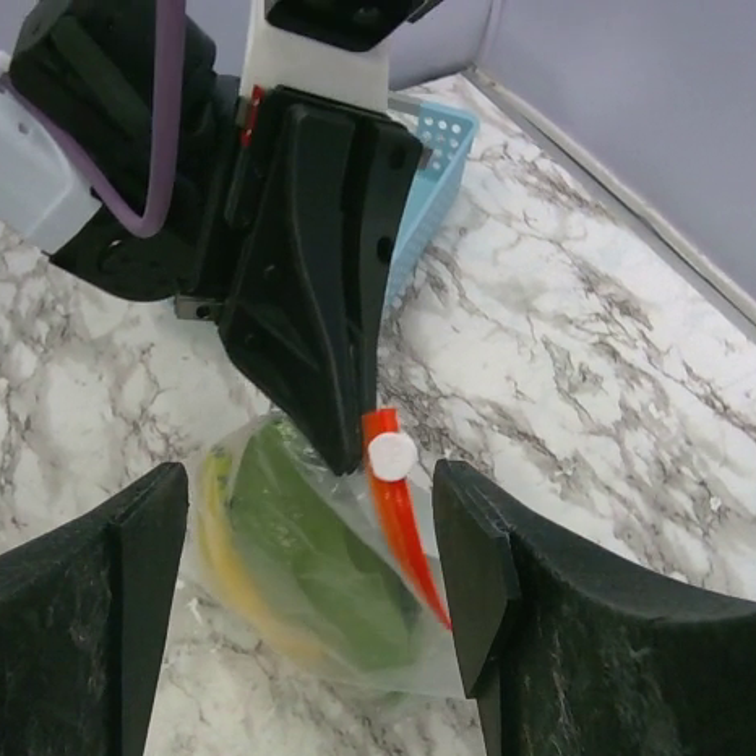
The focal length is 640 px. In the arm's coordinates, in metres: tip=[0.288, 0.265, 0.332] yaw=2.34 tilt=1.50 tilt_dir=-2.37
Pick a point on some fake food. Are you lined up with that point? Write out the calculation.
Fake food: pixel (304, 560)
Spot straight below the gripper: (324, 707)
Offset right in the picture ≈ -0.005 m
Offset up in the picture ≈ 0.019 m
Picture right, in the arm's axes = (cos(yaw), sin(yaw)) = (cos(2.34), sin(2.34)) = (-0.696, 0.718)
Picture up, in the arm's axes = (-sin(yaw), cos(yaw)) = (-0.718, -0.696)
Move = offset right · picture right + offset up · picture up = -0.005 · (-0.696, 0.718) + 0.019 · (-0.718, -0.696) = (-0.010, -0.017) m
Target = tip + move = (0.288, 0.265) + (-0.010, -0.017) = (0.278, 0.248) m
Distance to move = √((-0.010)² + (-0.017)²) = 0.01972 m
Lined up (within 0.02 m)? 0.01972 < 0.02, so yes
